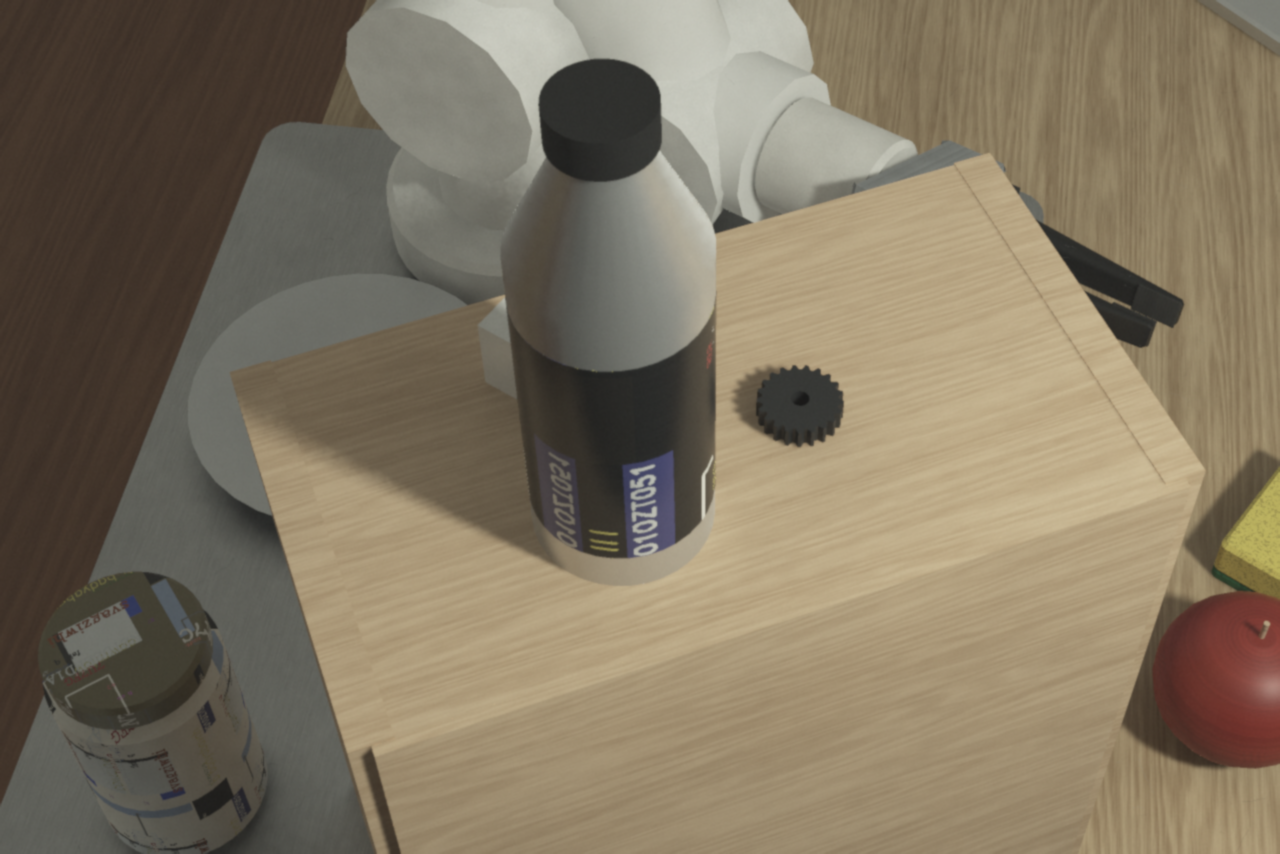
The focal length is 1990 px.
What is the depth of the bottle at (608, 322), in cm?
52.9
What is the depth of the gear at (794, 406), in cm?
64.0
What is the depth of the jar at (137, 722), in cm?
77.8
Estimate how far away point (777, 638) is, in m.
0.60
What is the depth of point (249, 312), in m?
1.04
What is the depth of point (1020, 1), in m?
1.20
